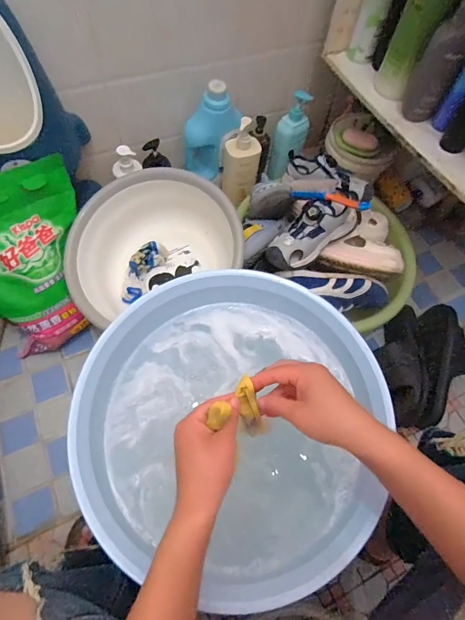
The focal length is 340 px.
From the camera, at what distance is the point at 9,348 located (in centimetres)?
75.0

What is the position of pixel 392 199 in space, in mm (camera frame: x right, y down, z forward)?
(456, -313, 973)

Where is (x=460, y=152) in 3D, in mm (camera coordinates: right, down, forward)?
(418, -289, 628)

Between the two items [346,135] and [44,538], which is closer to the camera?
[44,538]

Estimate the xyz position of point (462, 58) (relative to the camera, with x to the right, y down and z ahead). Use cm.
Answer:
(38.7, -42.4, 57.8)

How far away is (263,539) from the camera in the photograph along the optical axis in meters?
0.405

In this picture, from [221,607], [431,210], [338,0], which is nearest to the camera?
[221,607]

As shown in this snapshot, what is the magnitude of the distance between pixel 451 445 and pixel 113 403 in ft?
1.426

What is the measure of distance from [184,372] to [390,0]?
31.22 inches

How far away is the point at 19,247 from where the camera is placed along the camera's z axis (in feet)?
2.021

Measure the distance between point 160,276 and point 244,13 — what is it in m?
0.602

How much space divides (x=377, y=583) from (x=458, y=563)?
0.426 m

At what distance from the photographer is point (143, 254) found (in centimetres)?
76.1

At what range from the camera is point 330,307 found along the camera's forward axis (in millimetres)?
487

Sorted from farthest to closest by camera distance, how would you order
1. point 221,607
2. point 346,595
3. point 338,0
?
point 338,0, point 346,595, point 221,607

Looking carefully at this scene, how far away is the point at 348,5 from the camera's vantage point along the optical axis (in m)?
0.692

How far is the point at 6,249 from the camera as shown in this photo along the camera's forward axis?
60.2 cm

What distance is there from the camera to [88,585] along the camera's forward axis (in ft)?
1.117

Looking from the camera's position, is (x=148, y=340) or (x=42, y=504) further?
(x=42, y=504)

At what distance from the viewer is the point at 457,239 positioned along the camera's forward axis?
0.942m

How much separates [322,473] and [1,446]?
0.605 m

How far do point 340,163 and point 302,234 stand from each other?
1.247 feet
